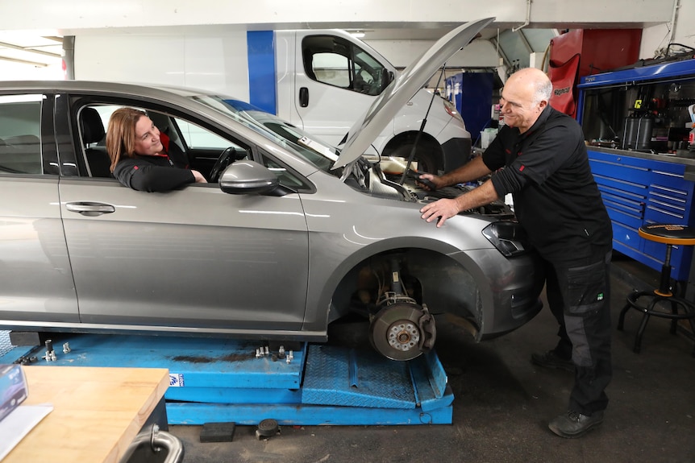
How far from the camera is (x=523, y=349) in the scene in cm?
311

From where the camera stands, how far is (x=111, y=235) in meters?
2.17

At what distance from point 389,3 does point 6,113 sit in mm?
4290

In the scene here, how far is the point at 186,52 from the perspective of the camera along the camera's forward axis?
558 cm

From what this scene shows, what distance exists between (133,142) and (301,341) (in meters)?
1.24

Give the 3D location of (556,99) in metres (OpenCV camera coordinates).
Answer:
(2.33, -1.47, 5.36)

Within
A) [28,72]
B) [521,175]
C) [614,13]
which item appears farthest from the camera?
[28,72]

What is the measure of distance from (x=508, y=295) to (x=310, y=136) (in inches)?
59.5

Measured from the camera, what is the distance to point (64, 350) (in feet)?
7.87

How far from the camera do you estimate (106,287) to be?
225 cm

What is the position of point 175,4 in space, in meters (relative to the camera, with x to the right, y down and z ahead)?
(-1.96, -2.59, 5.50)

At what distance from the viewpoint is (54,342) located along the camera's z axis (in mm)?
2518

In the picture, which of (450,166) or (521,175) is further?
(450,166)

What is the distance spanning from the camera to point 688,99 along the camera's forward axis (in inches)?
161

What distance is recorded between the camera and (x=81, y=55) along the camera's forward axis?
575cm

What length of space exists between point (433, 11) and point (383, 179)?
3636mm

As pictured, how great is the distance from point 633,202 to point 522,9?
8.56ft

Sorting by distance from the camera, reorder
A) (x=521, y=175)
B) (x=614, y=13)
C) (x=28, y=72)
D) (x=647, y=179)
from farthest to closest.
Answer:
(x=28, y=72) → (x=614, y=13) → (x=647, y=179) → (x=521, y=175)

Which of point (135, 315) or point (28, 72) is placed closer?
point (135, 315)

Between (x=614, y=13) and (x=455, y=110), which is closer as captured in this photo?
(x=614, y=13)

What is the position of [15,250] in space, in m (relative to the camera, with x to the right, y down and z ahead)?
(-1.52, 0.09, 2.21)

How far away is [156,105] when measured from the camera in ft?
7.43

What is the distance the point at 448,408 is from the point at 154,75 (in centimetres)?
509
